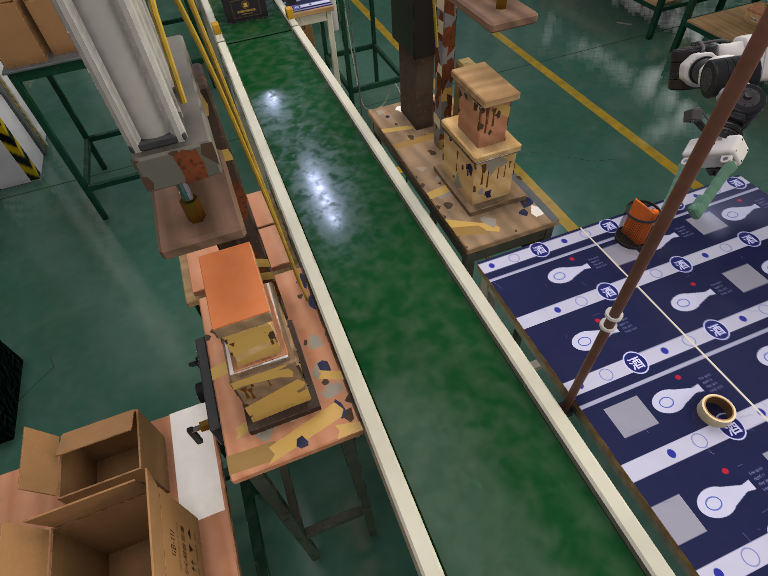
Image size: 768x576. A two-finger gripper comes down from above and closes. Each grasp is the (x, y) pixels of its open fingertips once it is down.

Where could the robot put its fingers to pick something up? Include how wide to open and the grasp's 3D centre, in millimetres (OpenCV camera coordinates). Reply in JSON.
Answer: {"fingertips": [[695, 397], [734, 428]], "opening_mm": 81, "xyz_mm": [647, 244, 958]}

